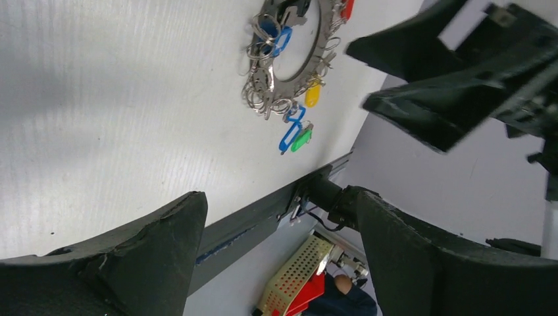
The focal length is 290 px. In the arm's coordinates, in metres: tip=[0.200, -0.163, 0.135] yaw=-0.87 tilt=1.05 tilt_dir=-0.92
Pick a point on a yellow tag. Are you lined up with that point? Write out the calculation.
Yellow tag: at (312, 93)
Where the gripper would land if lowered straight down: (138, 122)
Gap right in the picture ≈ 0.232 m
Gap up in the picture ≈ -0.136 m, ignoring height (the point only appears above the landing spot because of the viewpoint)
Picture right, in the arm's axes = (cos(yaw), sin(yaw)) = (cos(-0.87), sin(-0.87)) = (0.645, -0.764)
Picture up, in the arm's axes = (-sin(yaw), cos(yaw)) = (0.764, 0.645)
Move = gap right · picture right + gap up · picture up = 0.232 · (0.645, -0.764) + (-0.136) · (0.764, 0.645) = (0.046, -0.265) m
Goal = tip + move = (0.200, -0.163) + (0.046, -0.265) = (0.246, -0.428) m
Distance to move = √(0.046² + (-0.265)²) = 0.269 m
Lined up (within 0.02 m)? 0.269 ≥ 0.02, so no
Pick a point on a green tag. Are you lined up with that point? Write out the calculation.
Green tag: at (303, 138)
Where the gripper would land if lowered straight down: (138, 122)
Gap right in the picture ≈ 0.210 m
Gap up in the picture ≈ -0.211 m
Picture right, in the arm's axes = (cos(yaw), sin(yaw)) = (cos(-0.87), sin(-0.87)) = (0.645, -0.764)
Picture up, in the arm's axes = (-sin(yaw), cos(yaw)) = (0.764, 0.645)
Move = gap right · picture right + gap up · picture up = 0.210 · (0.645, -0.764) + (-0.211) · (0.764, 0.645) = (-0.026, -0.297) m
Goal = tip + move = (0.200, -0.163) + (-0.026, -0.297) = (0.174, -0.460) m
Distance to move = √((-0.026)² + (-0.297)²) = 0.298 m
Lined up (within 0.02 m)? 0.298 ≥ 0.02, so no
